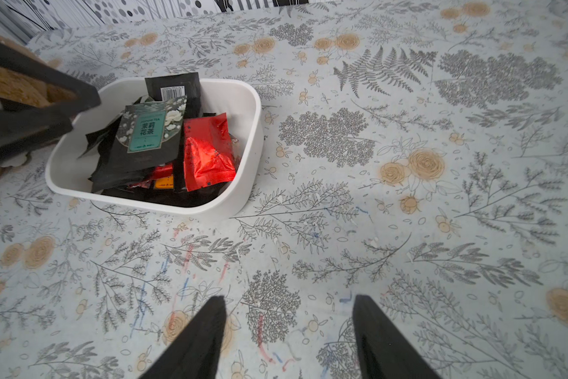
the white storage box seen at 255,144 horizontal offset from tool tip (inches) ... left 1.6
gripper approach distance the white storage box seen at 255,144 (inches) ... 6.7
